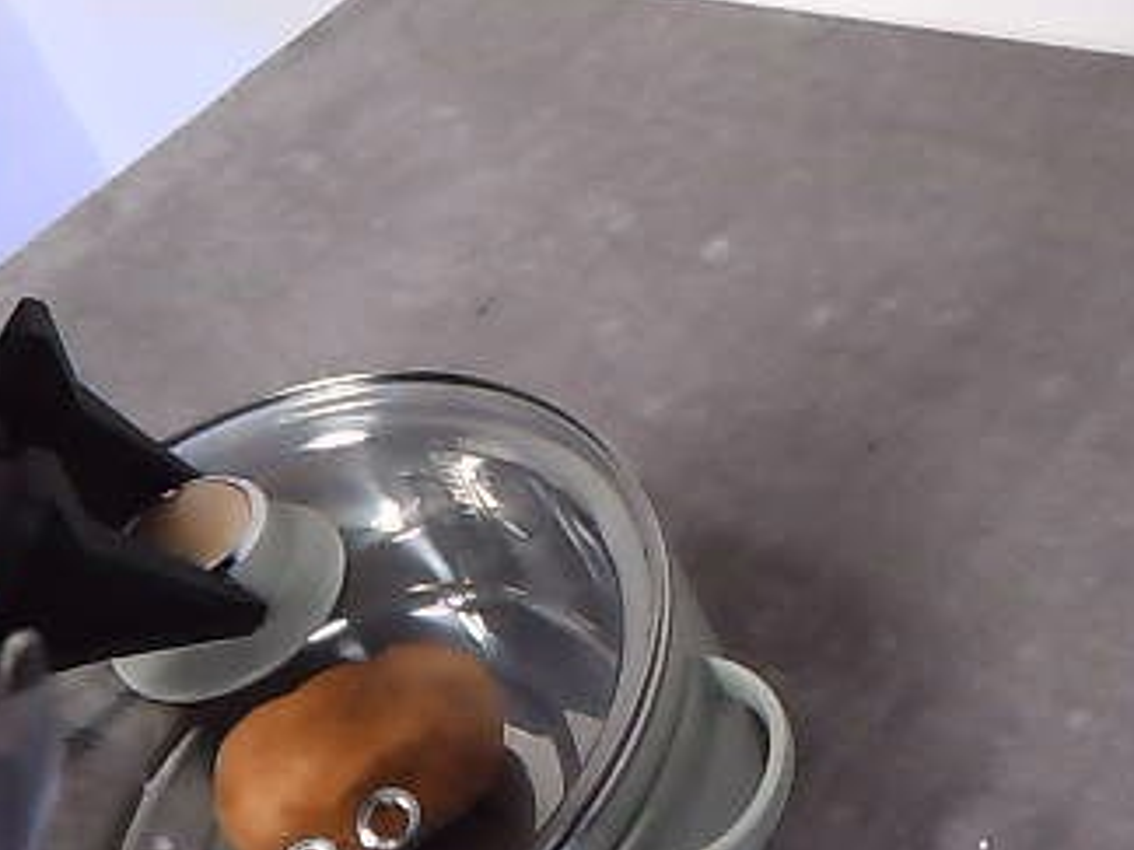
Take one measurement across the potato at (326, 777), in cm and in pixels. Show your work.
Actual span ≈ 9.3 cm
Edge pixels: (222, 830), (497, 693)
Span in pixels = √((497 - 222)² + (830 - 693)²) = 307 px
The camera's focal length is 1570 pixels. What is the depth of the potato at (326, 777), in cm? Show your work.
Depth = focal length · actual span / span in pixels = 1570 · 9.3 / 307 = 47.6 cm
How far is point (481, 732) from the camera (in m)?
0.499
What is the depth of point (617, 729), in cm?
41.6
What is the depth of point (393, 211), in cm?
88.3
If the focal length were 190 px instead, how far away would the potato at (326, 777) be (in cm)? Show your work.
Depth = focal length · actual span / span in pixels = 190 · 9.3 / 307 = 5.8 cm
